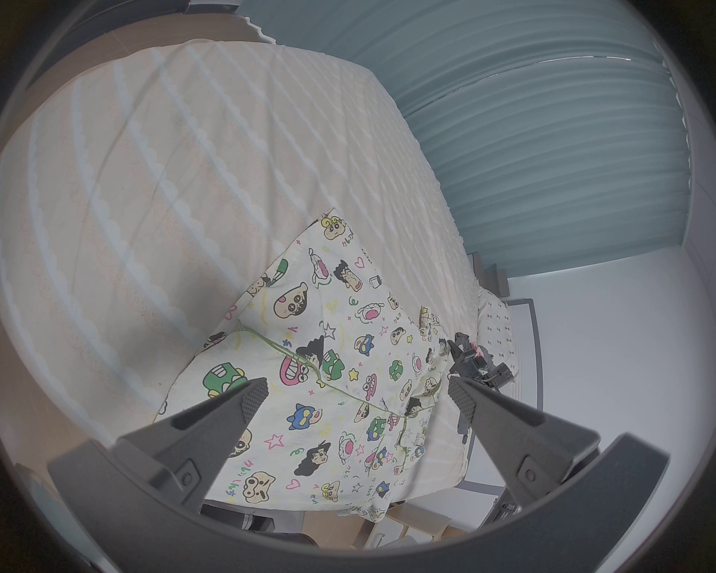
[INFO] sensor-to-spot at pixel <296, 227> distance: 10.6 in
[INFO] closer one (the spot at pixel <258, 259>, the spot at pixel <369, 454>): the spot at pixel <258, 259>
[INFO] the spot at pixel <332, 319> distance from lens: 11.4 in
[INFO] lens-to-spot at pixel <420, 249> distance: 23.8 in
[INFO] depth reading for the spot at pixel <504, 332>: 47.1 in
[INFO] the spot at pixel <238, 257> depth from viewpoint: 8.0 in
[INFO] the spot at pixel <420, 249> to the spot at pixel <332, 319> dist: 17.1 in
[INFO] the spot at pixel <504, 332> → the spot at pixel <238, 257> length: 64.1 in
